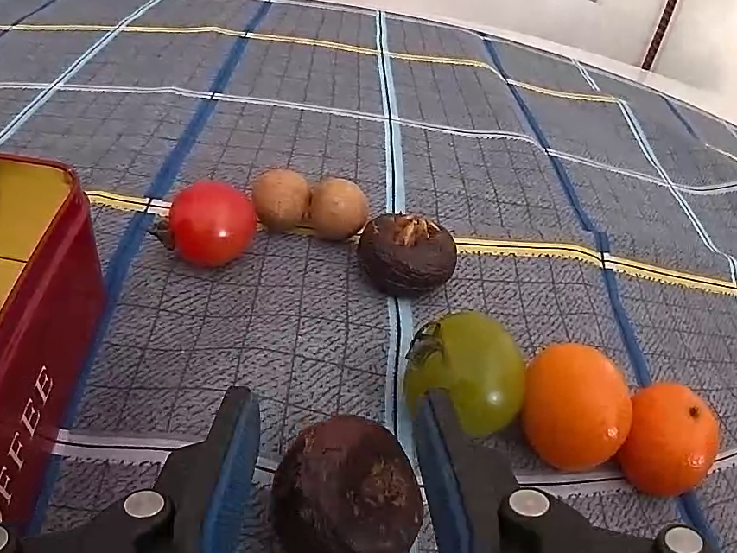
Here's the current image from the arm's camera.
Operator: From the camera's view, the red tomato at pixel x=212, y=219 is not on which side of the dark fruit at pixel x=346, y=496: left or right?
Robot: Right
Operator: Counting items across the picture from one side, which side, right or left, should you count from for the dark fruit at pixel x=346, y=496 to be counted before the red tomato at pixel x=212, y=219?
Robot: Right
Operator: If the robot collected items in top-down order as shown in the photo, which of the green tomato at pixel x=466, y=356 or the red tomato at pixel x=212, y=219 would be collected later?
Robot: The green tomato
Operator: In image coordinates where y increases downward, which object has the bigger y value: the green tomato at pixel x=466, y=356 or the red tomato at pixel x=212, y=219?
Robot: The green tomato
